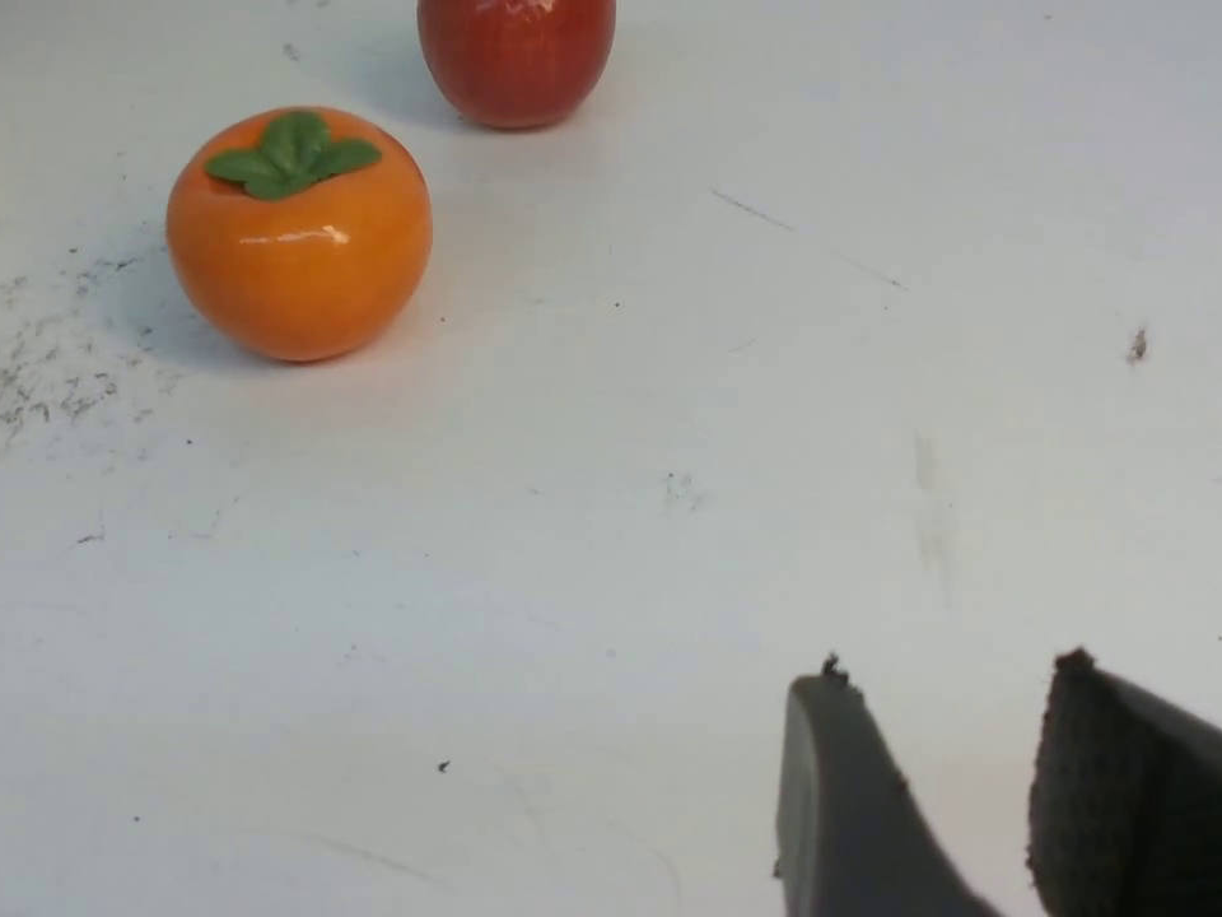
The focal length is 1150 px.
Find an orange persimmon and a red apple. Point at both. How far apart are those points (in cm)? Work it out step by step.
Orange persimmon: at (301, 236), depth ≈ 33.4 cm
Red apple: at (516, 59), depth ≈ 44.4 cm
Offset across the image ≈ 11.1 cm
Depth offset = 44.4 − 33.4 = 11.0 cm
Total distance = √(offset across the image² + depth offset²) = √(11.1² + 11.0²) = 15.6 cm
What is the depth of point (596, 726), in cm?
26.6
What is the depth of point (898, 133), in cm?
46.2
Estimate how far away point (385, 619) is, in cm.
29.4
